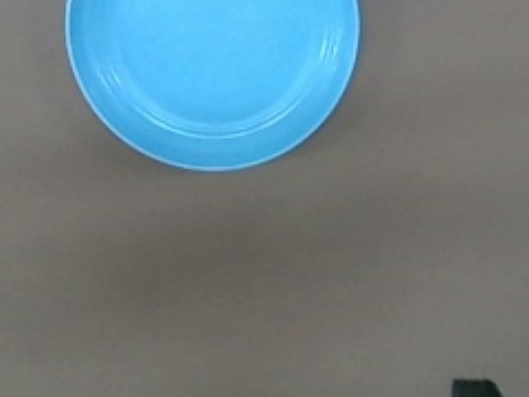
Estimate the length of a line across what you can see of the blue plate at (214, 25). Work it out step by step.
True size ≈ 19.9 cm
Edge pixels: (64, 25), (361, 25)
Size in pixels = 361 - 64 = 297 px
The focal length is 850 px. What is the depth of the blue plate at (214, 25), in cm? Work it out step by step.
Distance = focal length * true size / size in pixels = 850 * 19.9 / 297 = 57.0 cm
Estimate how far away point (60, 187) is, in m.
0.613
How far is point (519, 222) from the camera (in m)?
0.629
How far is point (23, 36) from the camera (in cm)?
59.3
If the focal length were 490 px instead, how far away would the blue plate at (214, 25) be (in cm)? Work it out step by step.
Distance = focal length * true size / size in pixels = 490 * 19.9 / 297 = 32.8 cm
